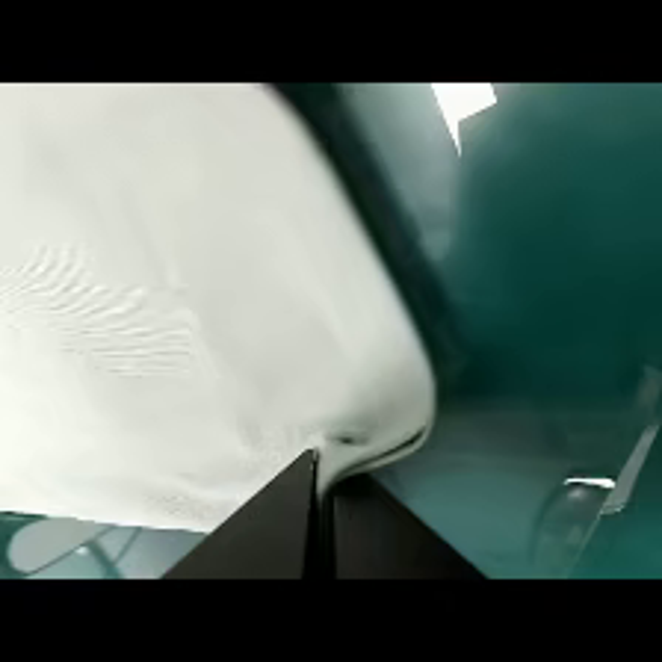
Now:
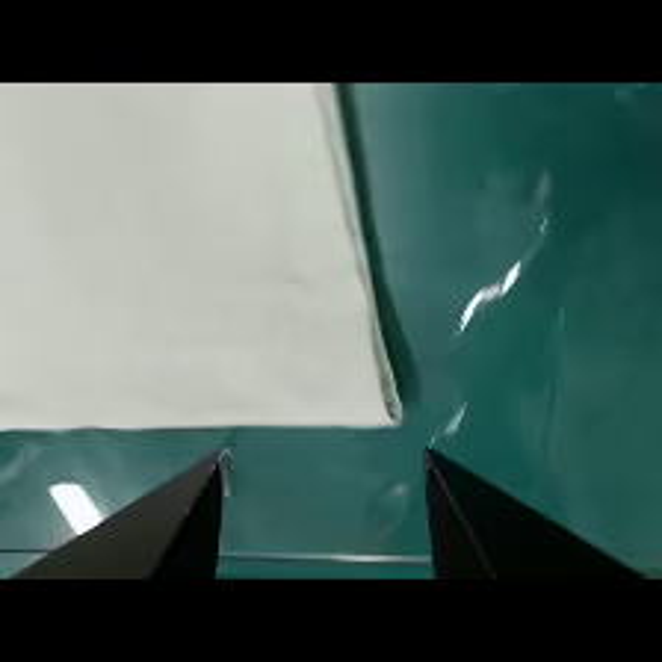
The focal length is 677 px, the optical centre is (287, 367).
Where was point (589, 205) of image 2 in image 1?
out of view
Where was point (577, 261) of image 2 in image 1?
out of view
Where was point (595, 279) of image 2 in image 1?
out of view
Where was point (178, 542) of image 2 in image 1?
on the gripper
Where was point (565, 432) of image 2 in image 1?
out of view
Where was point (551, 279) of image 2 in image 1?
out of view
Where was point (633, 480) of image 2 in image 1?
out of view
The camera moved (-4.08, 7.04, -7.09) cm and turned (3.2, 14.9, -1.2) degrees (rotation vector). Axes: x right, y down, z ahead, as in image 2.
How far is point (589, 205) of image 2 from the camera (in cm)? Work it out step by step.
In image 1: out of view, so can't triangulate
Estimated depth ≈ 22.9 cm
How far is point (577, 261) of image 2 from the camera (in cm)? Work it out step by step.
In image 1: out of view, so can't triangulate
Estimated depth ≈ 24.0 cm
